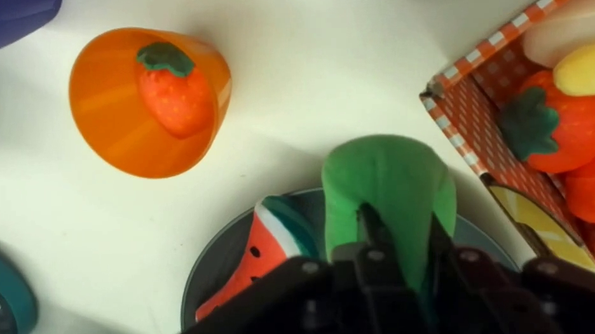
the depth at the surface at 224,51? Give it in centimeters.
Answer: The surface at 224,51 sits about 29.8 cm away.
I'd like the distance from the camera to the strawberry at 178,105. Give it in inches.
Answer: It's about 10.3 in away.
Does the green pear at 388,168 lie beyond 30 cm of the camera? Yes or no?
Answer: No.
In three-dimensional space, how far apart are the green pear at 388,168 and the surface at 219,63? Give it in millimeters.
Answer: It comes to 159 mm.
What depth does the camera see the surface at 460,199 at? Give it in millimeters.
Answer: 309 mm from the camera.
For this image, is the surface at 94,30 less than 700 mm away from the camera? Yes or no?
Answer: Yes.
